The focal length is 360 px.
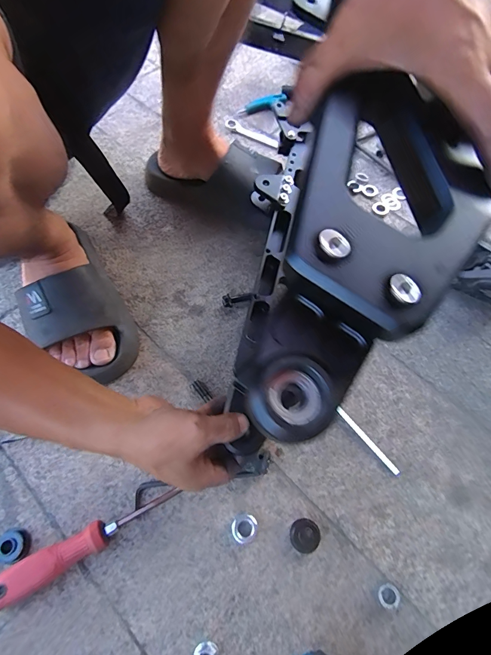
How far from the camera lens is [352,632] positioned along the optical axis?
0.334 meters

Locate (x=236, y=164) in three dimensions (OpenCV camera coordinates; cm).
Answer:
(-1.2, -22.9, 50.1)

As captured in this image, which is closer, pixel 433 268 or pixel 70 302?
pixel 433 268

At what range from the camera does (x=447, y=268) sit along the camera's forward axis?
6.89 inches

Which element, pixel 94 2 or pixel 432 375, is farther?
pixel 432 375

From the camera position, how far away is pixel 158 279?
1.649ft

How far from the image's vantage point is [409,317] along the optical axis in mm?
170

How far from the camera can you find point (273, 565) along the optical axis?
35.6 cm

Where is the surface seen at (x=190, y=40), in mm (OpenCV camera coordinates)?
(-53, -279, 348)

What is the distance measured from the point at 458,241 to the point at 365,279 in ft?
0.186

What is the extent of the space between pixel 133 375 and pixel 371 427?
0.955ft

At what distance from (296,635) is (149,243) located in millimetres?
494

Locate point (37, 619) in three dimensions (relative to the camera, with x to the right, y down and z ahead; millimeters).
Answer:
(-195, 274, 336)

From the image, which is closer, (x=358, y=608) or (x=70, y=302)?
(x=358, y=608)

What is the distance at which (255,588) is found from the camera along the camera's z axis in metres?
0.348

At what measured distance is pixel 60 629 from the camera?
0.334 metres

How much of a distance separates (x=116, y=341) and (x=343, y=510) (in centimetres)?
32.2

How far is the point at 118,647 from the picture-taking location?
328mm

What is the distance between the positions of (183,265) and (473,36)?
1.297 feet

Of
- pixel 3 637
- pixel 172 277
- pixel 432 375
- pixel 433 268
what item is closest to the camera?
pixel 433 268

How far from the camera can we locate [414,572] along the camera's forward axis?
13.93 inches

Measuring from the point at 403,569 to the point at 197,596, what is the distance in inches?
8.03

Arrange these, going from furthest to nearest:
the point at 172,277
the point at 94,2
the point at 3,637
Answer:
1. the point at 172,277
2. the point at 3,637
3. the point at 94,2
